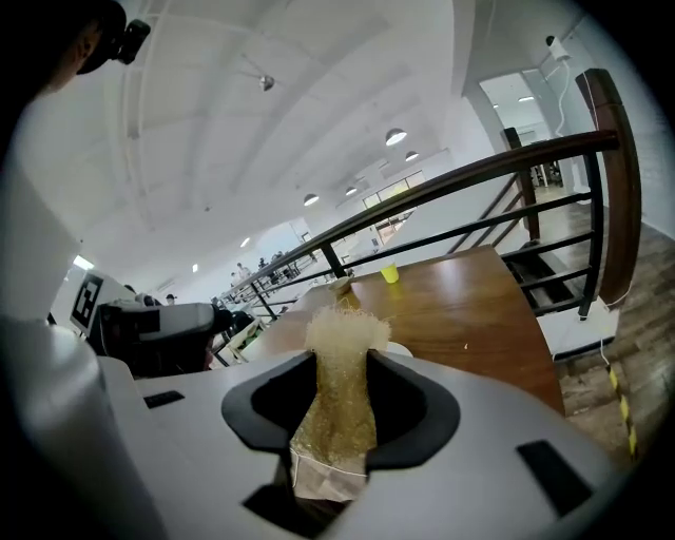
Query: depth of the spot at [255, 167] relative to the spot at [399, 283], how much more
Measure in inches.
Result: 111.1
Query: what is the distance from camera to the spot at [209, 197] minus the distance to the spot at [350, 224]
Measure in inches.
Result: 95.0
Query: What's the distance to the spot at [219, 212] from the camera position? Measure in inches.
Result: 139.7
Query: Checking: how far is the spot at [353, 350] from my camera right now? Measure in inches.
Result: 3.8
